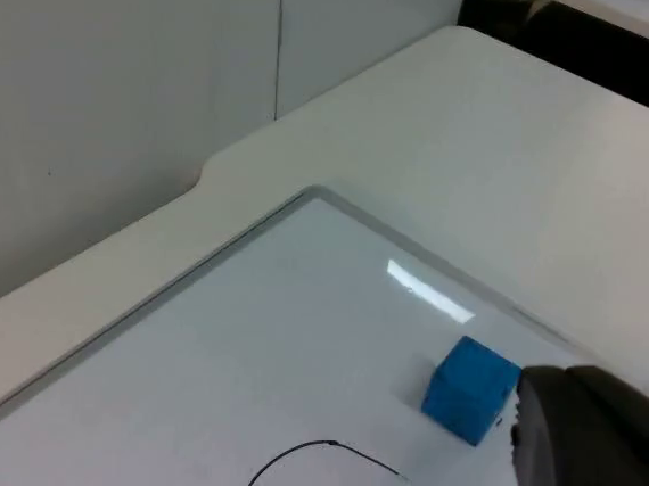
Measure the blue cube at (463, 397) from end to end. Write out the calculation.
Physical size ≈ 7.0 cm
Endpoints: (444, 427), (493, 352)
Apparent size = sqrt((493 - 444)^2 + (427 - 352)^2) = 90 px
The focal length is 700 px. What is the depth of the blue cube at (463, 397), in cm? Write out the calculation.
Distance = focal length * physical size / apparent size = 700 * 7.0 / 90 = 54.4 cm
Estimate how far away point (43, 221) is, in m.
0.649
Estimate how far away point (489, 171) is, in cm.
78.4
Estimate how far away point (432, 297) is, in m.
0.635
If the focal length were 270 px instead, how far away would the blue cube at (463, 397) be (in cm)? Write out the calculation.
Distance = focal length * physical size / apparent size = 270 * 7.0 / 90 = 21.0 cm
